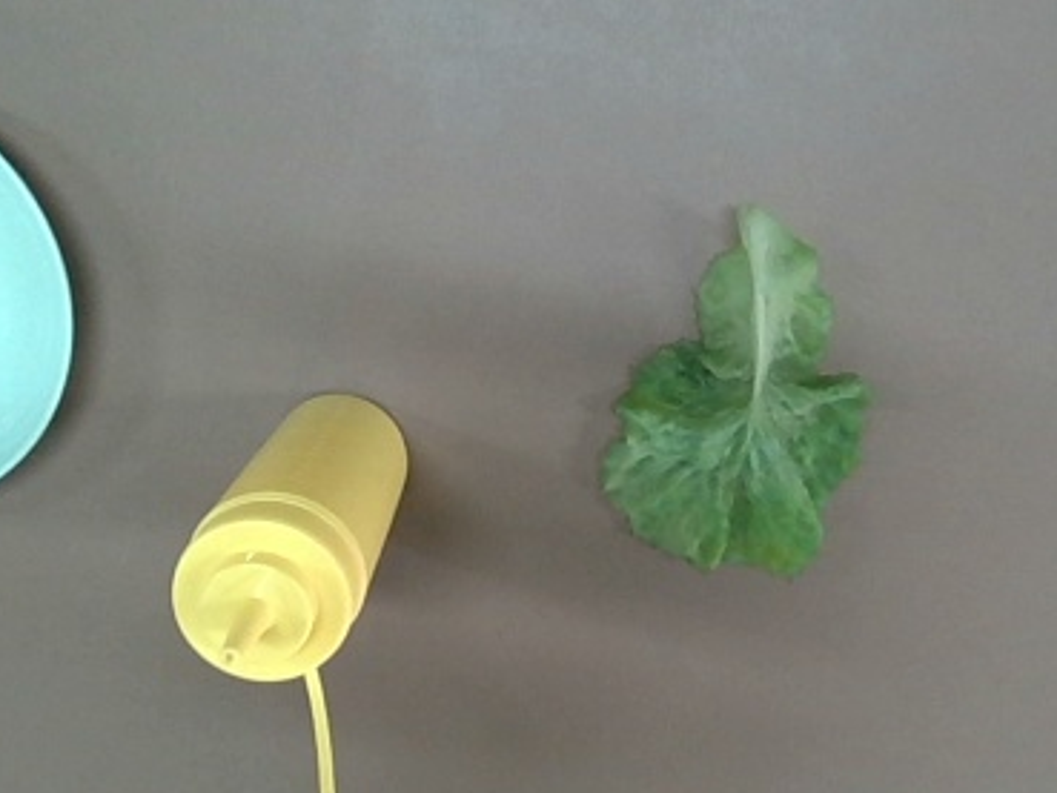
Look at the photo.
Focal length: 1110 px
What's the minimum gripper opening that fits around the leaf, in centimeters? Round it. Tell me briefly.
Around 11 centimeters, I'd say.
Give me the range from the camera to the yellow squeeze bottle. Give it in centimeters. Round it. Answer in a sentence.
It's 36 centimeters away.
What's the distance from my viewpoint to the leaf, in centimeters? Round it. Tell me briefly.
Approximately 51 centimeters.
